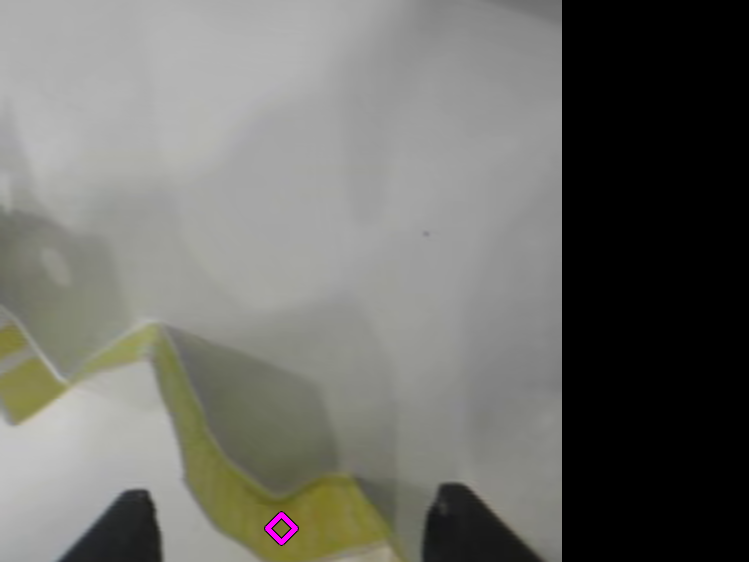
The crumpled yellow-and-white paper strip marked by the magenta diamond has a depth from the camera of 0.15 m.
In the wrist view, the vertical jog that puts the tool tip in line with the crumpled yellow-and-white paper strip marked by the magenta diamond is 0.02 m down.
